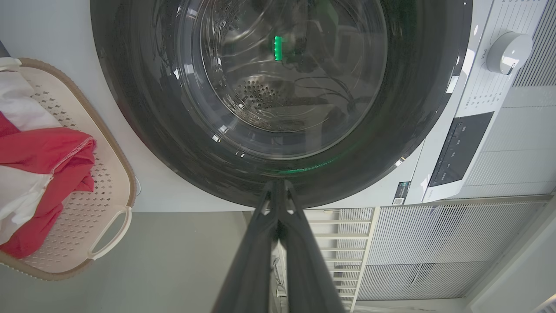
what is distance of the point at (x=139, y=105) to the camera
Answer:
338 mm
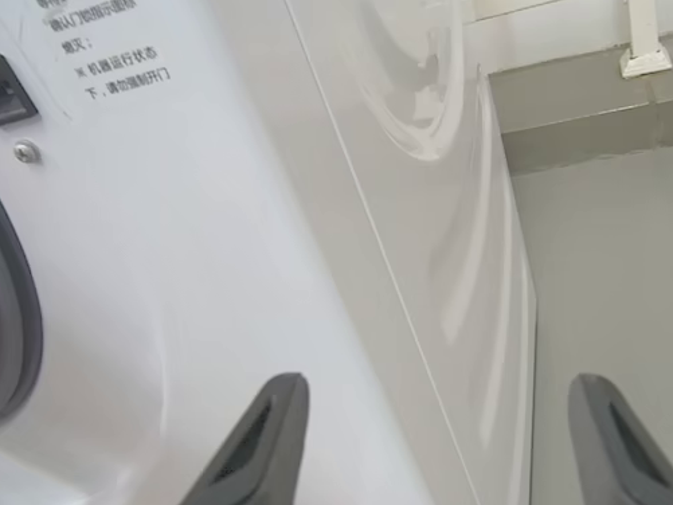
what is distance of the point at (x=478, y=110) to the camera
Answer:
580 mm
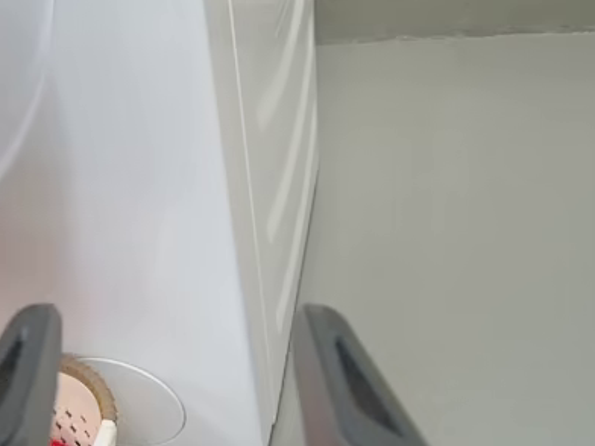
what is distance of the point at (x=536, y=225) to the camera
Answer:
847 mm
